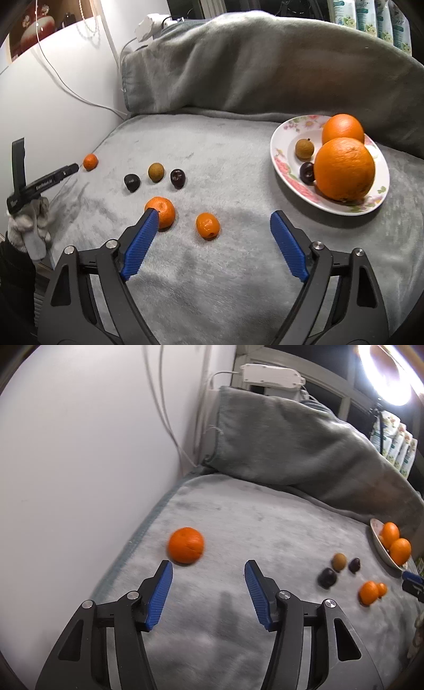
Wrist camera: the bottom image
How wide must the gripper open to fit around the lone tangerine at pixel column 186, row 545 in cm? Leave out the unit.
3.9
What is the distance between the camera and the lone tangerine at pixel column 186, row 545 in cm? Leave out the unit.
16.3
